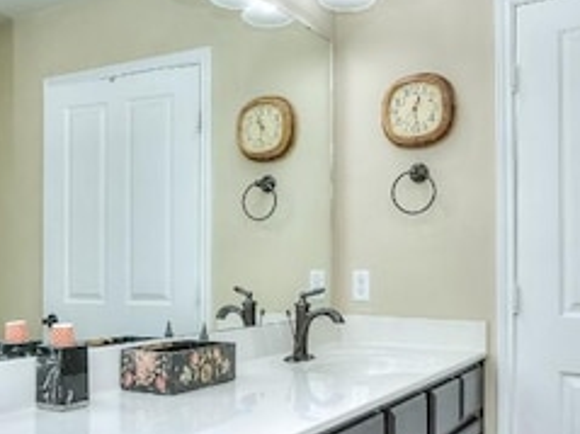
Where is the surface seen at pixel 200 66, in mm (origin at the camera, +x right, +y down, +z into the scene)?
(-277, -452, 2231)

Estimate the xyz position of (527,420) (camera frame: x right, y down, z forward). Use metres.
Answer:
(0.77, 0.67, 2.40)

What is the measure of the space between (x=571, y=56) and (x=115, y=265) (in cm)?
156

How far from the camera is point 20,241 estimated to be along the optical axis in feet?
5.25

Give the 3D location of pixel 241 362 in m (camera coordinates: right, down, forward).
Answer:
(-0.16, 0.46, 2.27)

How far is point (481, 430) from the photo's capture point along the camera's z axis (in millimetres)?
2432

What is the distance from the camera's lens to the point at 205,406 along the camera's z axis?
1562 mm

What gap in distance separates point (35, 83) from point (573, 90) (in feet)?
5.35

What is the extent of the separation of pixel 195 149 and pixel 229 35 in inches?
15.7

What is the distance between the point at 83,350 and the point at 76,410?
0.42 feet

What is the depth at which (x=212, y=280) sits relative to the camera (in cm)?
225

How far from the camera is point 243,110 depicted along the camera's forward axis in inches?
95.5

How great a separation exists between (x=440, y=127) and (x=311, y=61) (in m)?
0.54

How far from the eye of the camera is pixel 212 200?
226 cm

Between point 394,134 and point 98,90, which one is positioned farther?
point 394,134

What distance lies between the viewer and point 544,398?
7.80 ft

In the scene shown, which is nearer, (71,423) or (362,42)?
(71,423)

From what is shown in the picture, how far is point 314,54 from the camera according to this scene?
273 centimetres

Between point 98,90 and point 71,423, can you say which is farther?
point 98,90

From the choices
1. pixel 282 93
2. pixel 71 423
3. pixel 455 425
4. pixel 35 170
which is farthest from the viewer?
pixel 282 93

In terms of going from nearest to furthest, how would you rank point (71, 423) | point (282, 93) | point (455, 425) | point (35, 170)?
point (71, 423) → point (35, 170) → point (455, 425) → point (282, 93)

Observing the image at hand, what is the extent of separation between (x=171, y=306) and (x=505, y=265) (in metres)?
1.11

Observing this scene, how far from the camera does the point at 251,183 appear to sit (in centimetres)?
243
